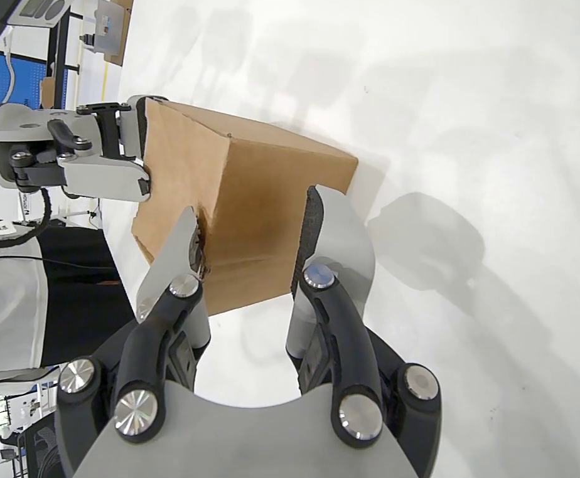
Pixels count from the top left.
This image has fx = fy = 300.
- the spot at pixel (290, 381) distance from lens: 204 millimetres
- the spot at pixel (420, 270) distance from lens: 138 millimetres
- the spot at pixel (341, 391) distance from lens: 66 millimetres
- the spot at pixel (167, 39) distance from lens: 295 millimetres
